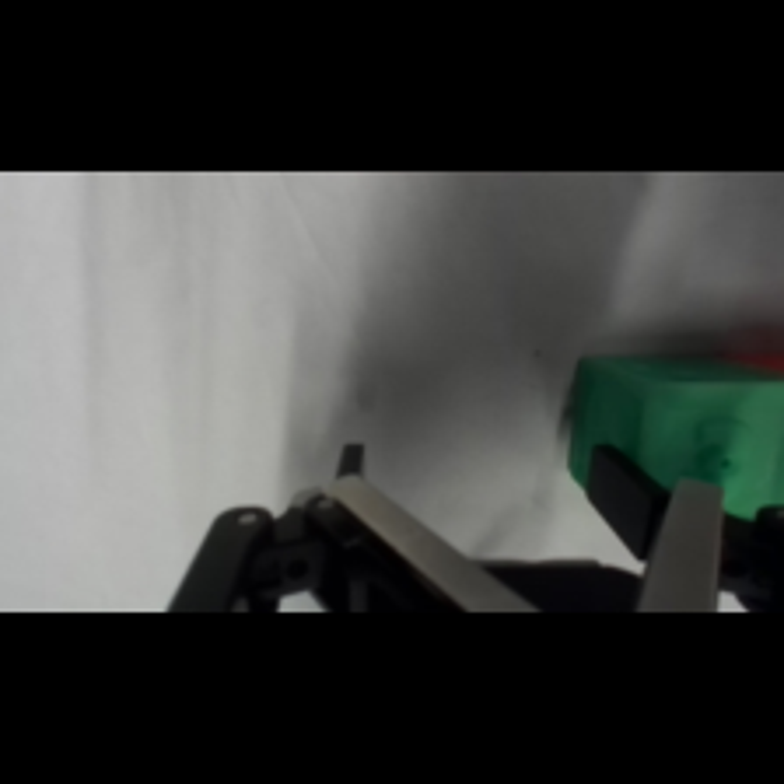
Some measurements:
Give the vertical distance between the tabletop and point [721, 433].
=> 5.0 centimetres
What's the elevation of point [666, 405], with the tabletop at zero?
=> 5.3 centimetres
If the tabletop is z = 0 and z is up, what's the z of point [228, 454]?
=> 0.0 centimetres
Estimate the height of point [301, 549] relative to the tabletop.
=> 9.1 centimetres
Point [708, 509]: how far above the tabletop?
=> 8.8 centimetres
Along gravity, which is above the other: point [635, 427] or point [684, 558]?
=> point [684, 558]
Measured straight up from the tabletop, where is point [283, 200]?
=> 0.0 centimetres
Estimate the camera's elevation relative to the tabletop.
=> 18.1 centimetres
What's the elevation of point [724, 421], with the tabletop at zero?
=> 4.9 centimetres
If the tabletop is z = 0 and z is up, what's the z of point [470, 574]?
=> 11.1 centimetres
